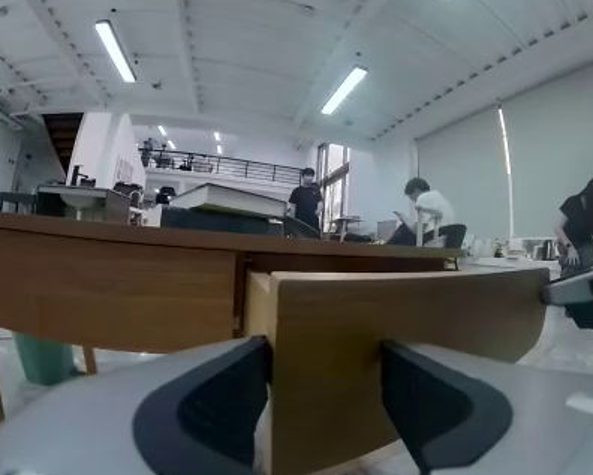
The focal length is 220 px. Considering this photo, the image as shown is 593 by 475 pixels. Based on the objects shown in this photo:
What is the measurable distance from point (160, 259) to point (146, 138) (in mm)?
7214

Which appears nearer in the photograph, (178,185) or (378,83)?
(378,83)

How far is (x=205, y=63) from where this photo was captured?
2.761 metres

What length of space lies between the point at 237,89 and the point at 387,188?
3.443 m

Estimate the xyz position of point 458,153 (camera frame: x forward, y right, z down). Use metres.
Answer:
(2.958, 2.588, -1.354)

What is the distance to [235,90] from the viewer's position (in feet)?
11.397

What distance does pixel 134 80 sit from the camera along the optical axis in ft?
8.406

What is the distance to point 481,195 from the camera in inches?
102.14

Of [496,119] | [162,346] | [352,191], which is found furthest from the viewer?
[352,191]

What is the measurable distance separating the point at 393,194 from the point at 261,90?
3149 mm

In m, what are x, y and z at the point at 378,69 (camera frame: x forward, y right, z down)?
(2.615, 1.108, -2.390)

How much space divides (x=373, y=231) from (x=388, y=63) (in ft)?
10.882

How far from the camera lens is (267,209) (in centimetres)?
43.8

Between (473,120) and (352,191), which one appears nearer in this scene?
(473,120)

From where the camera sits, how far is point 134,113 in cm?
354.6

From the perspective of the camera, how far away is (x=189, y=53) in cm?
245.2

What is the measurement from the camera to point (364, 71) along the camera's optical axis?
229.5 cm

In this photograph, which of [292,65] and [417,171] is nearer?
[292,65]

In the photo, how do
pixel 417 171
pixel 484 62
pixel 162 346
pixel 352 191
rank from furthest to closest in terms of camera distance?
pixel 352 191, pixel 417 171, pixel 484 62, pixel 162 346

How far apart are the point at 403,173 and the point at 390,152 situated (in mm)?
680

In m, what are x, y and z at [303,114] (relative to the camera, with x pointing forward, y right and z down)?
(3.942, 0.092, -2.316)

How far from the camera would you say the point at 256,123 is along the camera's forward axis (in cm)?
421.7

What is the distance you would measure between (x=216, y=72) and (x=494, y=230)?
15.355ft
